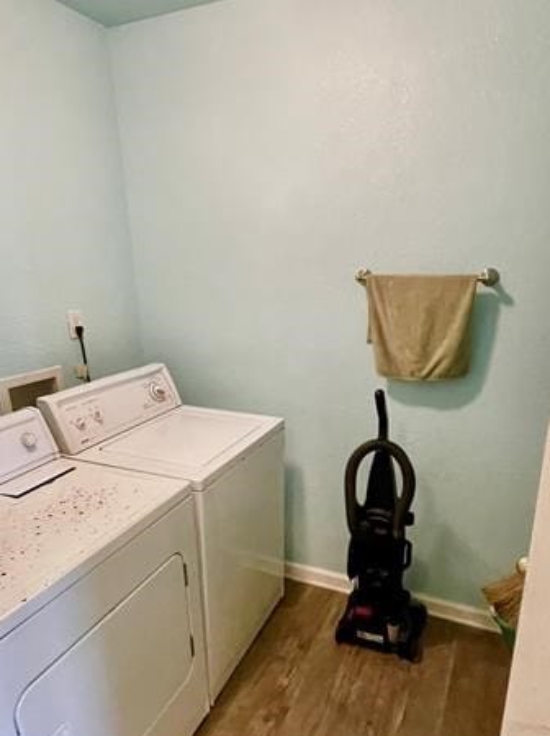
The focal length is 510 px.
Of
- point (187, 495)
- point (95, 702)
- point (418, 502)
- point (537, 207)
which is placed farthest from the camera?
point (418, 502)

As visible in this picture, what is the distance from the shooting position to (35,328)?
2.10m

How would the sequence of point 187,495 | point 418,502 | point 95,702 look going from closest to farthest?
point 95,702 < point 187,495 < point 418,502

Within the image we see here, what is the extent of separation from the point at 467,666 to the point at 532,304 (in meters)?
1.43

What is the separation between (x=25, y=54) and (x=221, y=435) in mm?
1590

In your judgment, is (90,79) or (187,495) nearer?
(187,495)

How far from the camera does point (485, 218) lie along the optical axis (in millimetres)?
1931

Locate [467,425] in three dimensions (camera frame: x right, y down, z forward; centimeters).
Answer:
(79, 25, 207)

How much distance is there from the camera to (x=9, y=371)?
2.00 m

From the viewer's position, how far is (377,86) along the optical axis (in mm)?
2007

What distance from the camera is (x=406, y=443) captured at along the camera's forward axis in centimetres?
218

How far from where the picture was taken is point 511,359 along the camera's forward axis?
1.95 metres

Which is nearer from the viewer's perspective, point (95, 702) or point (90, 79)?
point (95, 702)

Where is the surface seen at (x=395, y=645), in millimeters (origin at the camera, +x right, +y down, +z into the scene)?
(494, 1145, 1989)

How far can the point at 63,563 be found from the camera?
115 cm

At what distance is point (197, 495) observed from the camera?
5.24 ft

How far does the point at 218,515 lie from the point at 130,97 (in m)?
1.89

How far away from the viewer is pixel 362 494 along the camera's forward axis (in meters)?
2.26

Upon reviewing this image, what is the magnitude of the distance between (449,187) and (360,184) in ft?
1.11

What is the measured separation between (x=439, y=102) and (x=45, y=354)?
179 centimetres

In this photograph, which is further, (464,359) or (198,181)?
(198,181)

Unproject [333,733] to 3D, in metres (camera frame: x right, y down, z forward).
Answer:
(0.20, 1.26, 1.64)

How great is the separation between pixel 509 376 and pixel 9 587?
178 centimetres
